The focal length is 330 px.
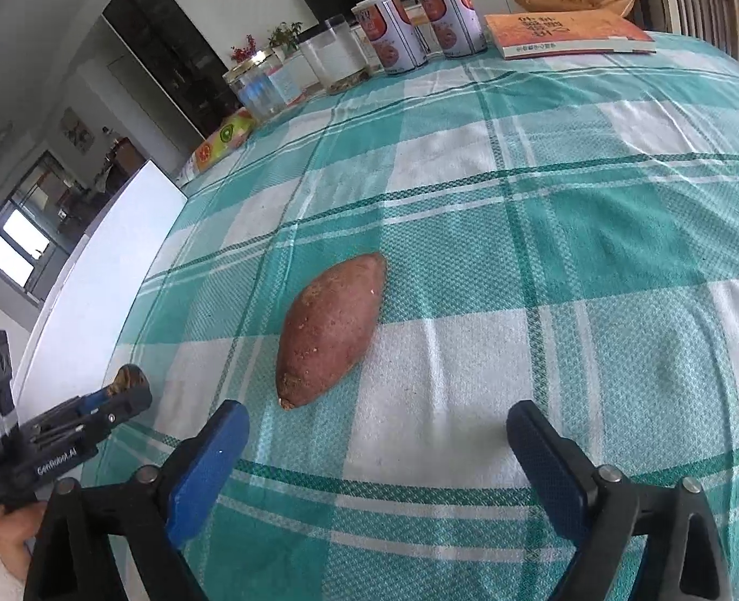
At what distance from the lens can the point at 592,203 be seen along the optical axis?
0.144m

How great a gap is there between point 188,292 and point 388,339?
222 millimetres

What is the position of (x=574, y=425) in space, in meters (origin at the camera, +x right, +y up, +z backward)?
(0.075, -0.045, -0.098)

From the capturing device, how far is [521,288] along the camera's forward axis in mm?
139

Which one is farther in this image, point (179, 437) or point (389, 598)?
point (179, 437)

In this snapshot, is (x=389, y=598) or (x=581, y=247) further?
(x=581, y=247)

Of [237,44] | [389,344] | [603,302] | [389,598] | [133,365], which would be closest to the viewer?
[389,598]

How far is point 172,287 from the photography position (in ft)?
1.014

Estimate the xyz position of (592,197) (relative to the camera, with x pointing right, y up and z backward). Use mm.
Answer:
(120, 57, -146)

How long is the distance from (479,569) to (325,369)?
100mm

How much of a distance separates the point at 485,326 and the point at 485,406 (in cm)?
3.6

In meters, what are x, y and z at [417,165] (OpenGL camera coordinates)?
(0.034, 0.097, -0.224)

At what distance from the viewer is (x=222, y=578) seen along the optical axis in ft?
0.373

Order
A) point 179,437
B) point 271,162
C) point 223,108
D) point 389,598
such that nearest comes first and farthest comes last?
point 389,598
point 179,437
point 271,162
point 223,108

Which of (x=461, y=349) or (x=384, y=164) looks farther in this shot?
(x=384, y=164)

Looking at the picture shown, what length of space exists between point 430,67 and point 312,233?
0.308m

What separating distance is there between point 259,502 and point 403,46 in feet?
1.603

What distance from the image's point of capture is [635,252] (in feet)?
0.390

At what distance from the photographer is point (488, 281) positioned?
149mm

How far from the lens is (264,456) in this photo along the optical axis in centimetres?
14.8

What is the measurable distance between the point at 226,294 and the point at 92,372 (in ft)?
0.762

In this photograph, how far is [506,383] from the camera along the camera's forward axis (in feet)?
0.394

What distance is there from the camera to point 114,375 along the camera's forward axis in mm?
282
